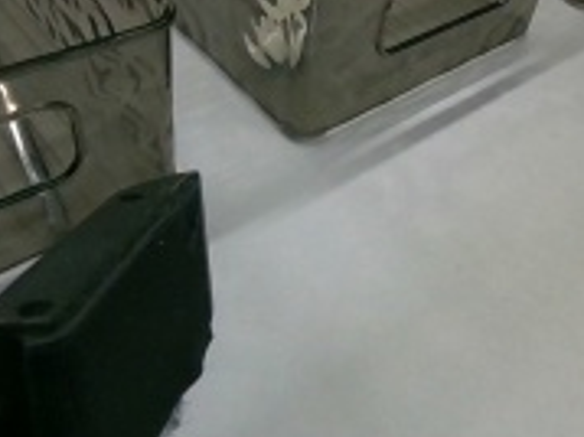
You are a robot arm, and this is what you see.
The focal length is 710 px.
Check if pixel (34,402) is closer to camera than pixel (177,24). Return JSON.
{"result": true}
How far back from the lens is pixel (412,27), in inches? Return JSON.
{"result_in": 12.8}
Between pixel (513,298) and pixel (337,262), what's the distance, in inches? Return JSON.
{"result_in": 2.5}
